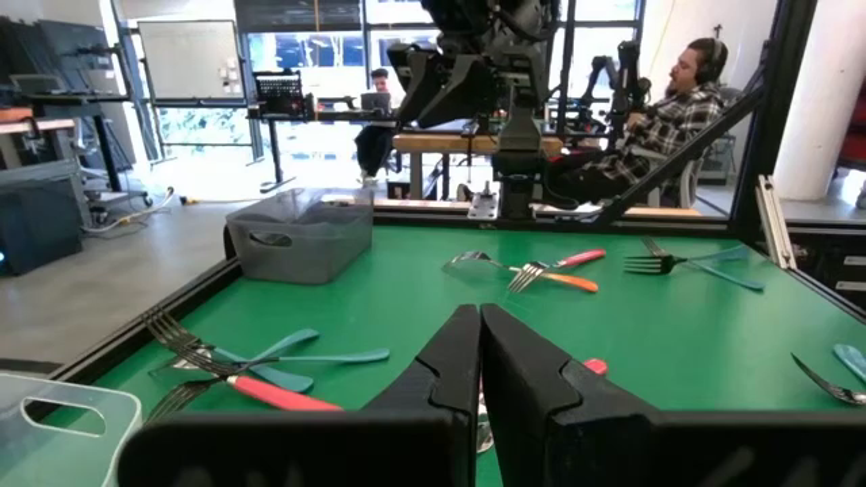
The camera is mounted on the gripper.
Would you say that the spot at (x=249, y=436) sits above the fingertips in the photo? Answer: No.
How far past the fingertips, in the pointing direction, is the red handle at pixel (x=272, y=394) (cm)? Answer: 18.2 centimeters.
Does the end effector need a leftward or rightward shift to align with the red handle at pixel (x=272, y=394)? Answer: Left.
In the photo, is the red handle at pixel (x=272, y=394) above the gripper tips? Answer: No.
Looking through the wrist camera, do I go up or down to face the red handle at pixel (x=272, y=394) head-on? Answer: Down.
